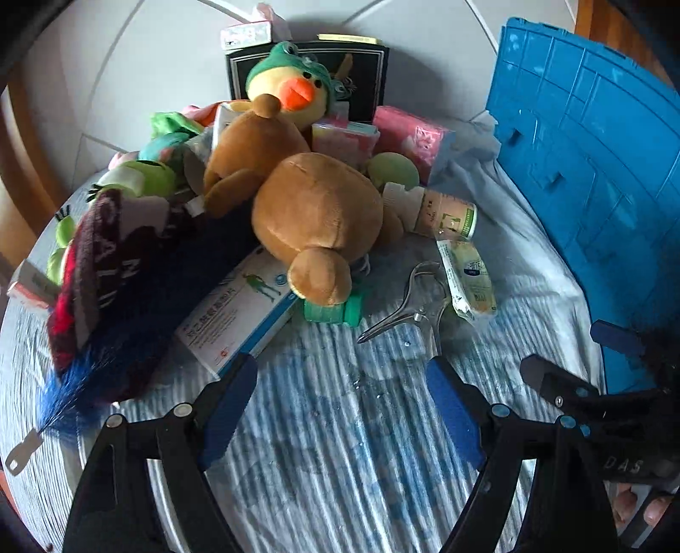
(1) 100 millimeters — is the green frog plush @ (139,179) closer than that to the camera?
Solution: no
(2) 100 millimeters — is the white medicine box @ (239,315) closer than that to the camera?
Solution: no
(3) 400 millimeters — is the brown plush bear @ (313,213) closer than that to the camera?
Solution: yes
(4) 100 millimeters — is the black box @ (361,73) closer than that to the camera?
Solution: no
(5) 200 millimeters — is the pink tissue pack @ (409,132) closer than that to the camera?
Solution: no
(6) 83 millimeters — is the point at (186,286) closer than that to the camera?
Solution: no
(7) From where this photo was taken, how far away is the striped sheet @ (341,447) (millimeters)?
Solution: 158 millimeters
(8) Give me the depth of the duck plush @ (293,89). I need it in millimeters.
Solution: 236 millimeters
